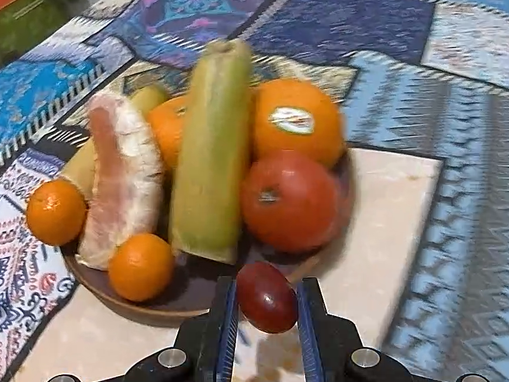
the depth move for the brown plate at (x=133, y=303) to reach the small dark red fruit at (x=267, y=297), relative to the camera, is closer
Toward the small dark red fruit at (x=267, y=297), the red tomato at (x=288, y=200) must move in the image in this vertical direction: down.
From the brown plate at (x=133, y=303), the spot where the red tomato at (x=288, y=200) is lies, in the camera's frame, 0.074 m to the right, 0.050 m up and 0.005 m back.
Moving the small dark red fruit at (x=267, y=297) over to the brown plate at (x=133, y=303) requires a horizontal shift in the frame to the left.
